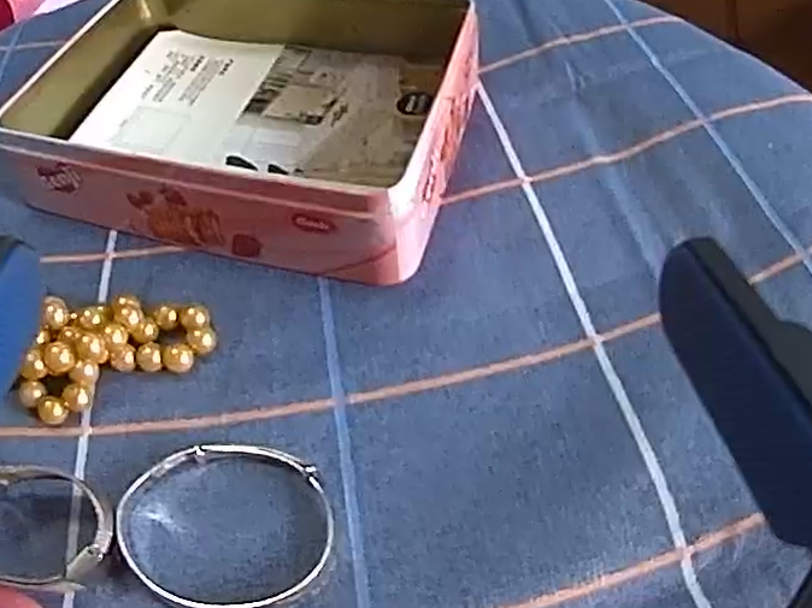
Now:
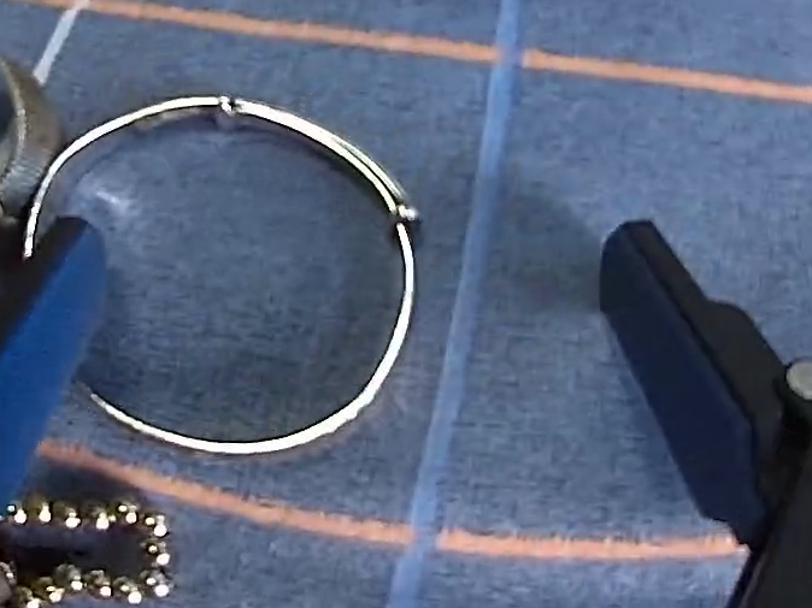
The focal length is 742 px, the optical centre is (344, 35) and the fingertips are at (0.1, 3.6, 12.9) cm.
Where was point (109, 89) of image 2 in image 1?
[124, 472]
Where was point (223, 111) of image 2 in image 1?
[198, 454]
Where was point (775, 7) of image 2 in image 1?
[497, 317]
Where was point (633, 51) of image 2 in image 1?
[411, 375]
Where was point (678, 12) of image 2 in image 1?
[434, 344]
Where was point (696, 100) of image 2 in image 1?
[456, 390]
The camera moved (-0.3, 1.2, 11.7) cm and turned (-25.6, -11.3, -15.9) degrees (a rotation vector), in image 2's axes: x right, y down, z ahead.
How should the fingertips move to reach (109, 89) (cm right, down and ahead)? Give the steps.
Same point in image 1: (124, 472)
Lens distortion: too large to triangulate
Depth ≈ 14.2 cm
Right of the camera ≈ -4.7 cm
Down from the camera ≈ 1.1 cm
From the fingertips = (right, down, depth) − fingertips = (-4.7, 1.1, 14.2) − (0.1, 3.6, 12.9) = (-4.8, -2.5, 1.3) cm
Would the fingertips close on that exact spot? no
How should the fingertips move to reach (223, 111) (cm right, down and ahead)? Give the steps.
Same point in image 1: (198, 454)
Lens distortion: too large to triangulate
Depth ≈ 13.8 cm
Right of the camera = (x − centre x) × depth / focal length = (223 − 344) × 13.8 / 742 = -2.3 cm
Down from the camera = (y − centre y) × depth / focal length = (111 − 35) × 13.8 / 742 = 1.4 cm
From the fingertips = (right, down, depth) − fingertips = (-2.3, 1.4, 13.8) − (0.1, 3.6, 12.9) = (-2.4, -2.2, 0.9) cm
Would the fingertips close on that exact spot? no
